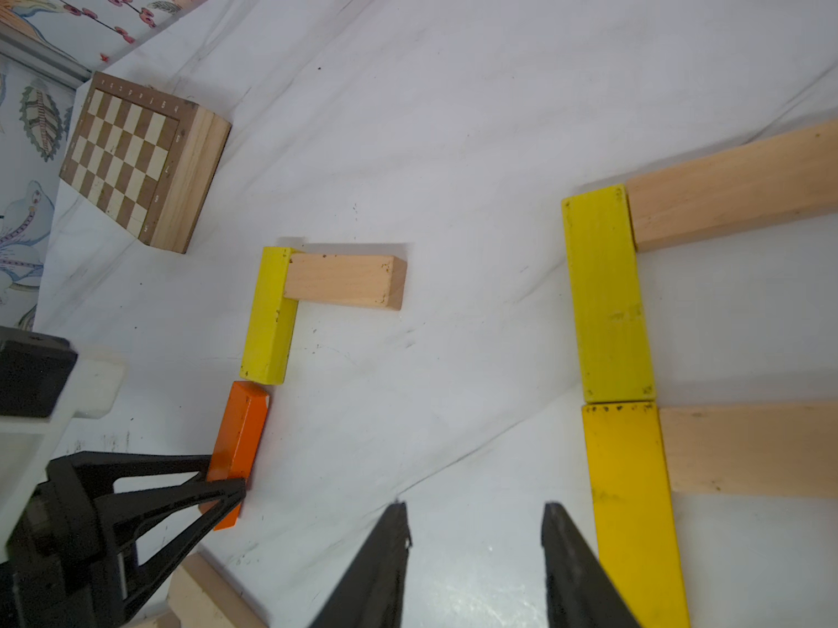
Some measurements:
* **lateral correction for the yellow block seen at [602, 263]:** Right
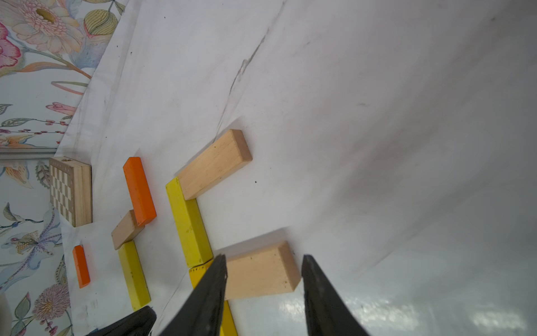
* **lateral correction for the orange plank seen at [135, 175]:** Left
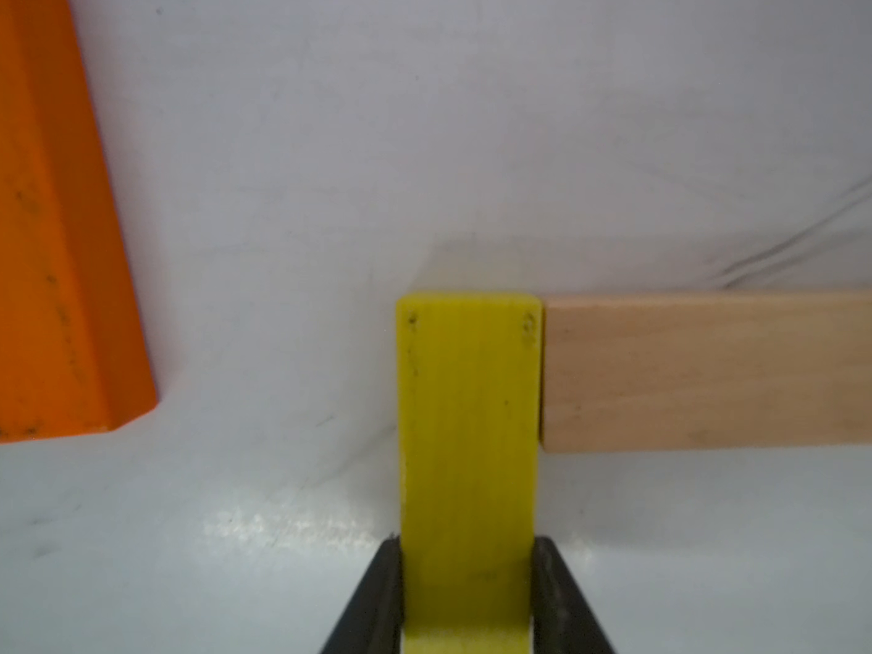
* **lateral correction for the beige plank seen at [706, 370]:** Right
